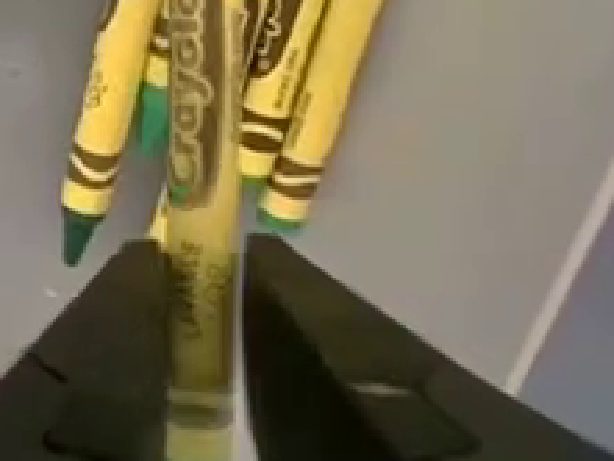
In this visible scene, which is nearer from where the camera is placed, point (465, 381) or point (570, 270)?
point (465, 381)

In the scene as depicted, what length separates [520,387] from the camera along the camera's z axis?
20.1cm

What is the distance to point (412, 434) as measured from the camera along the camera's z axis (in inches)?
2.61

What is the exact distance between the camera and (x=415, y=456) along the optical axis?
0.064 meters

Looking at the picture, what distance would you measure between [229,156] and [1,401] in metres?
0.045

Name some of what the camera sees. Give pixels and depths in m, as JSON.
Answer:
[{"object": "yellow-green crayon", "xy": [198, 159], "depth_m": 0.100}]

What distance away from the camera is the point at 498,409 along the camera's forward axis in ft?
0.230

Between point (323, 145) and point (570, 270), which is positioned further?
point (570, 270)

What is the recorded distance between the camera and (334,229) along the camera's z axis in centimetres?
17.3

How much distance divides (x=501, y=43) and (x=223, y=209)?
0.262 feet

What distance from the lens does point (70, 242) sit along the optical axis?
6.14 inches

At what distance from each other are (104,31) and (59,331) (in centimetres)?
7.6

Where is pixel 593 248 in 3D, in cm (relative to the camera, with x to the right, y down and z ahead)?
(5.3, 0.3, 18.7)

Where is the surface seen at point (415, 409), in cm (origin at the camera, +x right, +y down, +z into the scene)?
(0.7, 1.3, 6.9)

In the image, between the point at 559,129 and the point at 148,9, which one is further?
the point at 559,129

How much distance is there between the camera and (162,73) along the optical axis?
14.3cm

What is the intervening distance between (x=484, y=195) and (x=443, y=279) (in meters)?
0.019

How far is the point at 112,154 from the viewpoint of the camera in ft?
0.478
